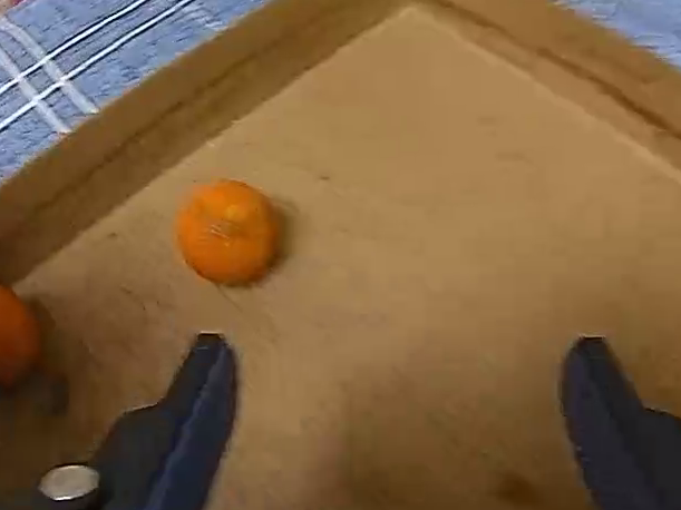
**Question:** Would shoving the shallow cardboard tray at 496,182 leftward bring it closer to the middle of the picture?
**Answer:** yes

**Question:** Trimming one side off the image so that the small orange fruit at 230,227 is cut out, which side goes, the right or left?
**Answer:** left

